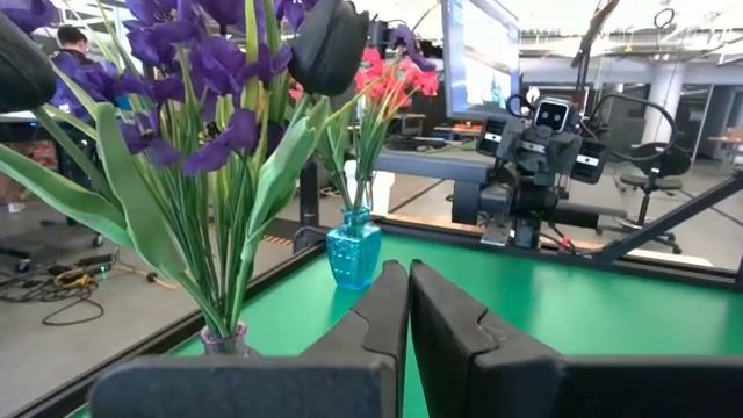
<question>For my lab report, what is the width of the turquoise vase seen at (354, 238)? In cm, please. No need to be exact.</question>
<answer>8 centimeters</answer>
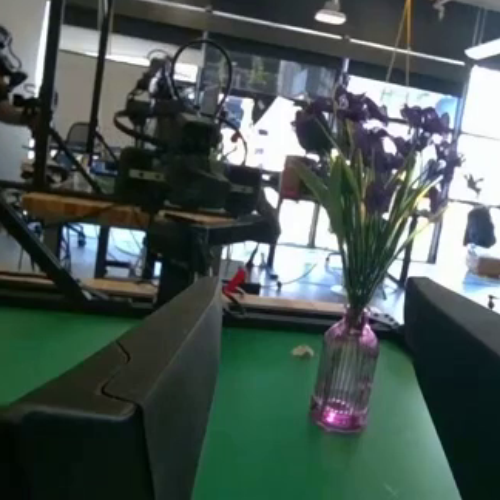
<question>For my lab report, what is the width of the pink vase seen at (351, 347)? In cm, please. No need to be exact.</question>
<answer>6 centimeters</answer>
